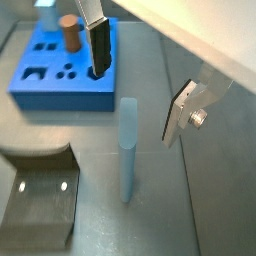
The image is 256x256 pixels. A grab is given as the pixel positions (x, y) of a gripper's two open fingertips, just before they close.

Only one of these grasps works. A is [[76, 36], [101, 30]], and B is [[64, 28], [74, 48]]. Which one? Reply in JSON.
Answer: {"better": "B", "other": "finger_hits_object"}

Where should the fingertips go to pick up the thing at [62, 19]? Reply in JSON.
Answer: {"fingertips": [[59, 40], [84, 33]]}

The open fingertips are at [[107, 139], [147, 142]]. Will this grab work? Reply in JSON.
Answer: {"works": true}

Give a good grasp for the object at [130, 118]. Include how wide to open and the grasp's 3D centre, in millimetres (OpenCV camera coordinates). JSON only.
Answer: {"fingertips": [[110, 139], [143, 141]], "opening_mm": 41, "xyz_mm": [3, 12, 196]}

